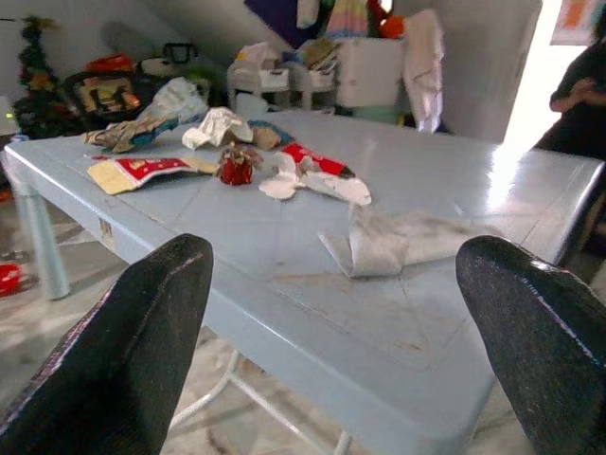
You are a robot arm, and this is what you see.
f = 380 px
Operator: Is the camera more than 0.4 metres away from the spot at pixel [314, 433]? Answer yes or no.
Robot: yes
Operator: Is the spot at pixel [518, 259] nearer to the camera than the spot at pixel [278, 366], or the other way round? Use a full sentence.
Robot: Of the spot at pixel [518, 259] and the spot at pixel [278, 366], the one nearer the lens is the spot at pixel [518, 259].
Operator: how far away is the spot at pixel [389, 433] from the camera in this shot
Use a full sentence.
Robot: Relative to the camera, the spot at pixel [389, 433] sits at a depth of 0.196 metres.
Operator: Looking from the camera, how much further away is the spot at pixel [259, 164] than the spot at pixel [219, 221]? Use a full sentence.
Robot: Relative to the camera, the spot at pixel [259, 164] is deeper than the spot at pixel [219, 221] by 0.102 metres.
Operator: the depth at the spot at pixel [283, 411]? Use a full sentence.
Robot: In camera coordinates, the spot at pixel [283, 411] has a depth of 1.020 metres.
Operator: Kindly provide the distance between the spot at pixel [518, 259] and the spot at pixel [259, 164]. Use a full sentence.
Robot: The distance of the spot at pixel [518, 259] from the spot at pixel [259, 164] is about 0.434 metres.
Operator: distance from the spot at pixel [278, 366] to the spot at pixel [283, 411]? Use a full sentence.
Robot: The distance of the spot at pixel [278, 366] from the spot at pixel [283, 411] is about 0.877 metres.
